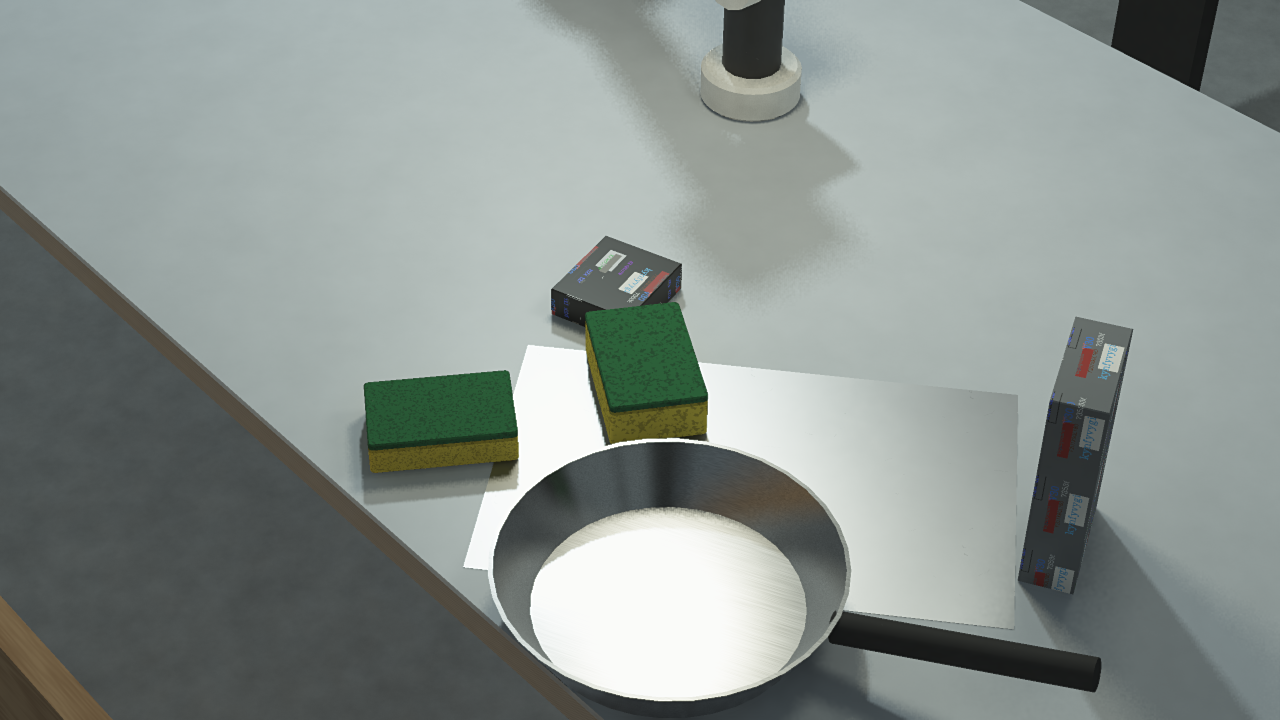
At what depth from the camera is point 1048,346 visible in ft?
5.384

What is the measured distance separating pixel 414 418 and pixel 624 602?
220 millimetres

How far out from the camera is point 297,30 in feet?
6.504

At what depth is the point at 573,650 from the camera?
139.3 centimetres

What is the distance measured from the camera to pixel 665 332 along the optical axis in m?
1.589

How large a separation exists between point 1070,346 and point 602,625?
14.14 inches

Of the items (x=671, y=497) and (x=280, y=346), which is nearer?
(x=671, y=497)

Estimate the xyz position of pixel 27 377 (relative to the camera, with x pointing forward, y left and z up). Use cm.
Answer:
(300.2, 86.9, -2.5)

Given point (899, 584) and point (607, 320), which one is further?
point (607, 320)

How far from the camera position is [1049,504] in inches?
54.99

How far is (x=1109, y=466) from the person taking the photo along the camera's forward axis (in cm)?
153.8

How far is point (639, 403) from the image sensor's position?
1.528 m

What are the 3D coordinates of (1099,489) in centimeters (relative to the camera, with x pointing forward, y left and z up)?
(147.6, -32.0, -9.0)

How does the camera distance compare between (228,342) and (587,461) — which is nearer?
(587,461)

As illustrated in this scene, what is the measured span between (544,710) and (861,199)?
99.0cm

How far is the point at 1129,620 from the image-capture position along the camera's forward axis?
4.670 ft

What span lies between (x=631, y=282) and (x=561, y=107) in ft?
0.958
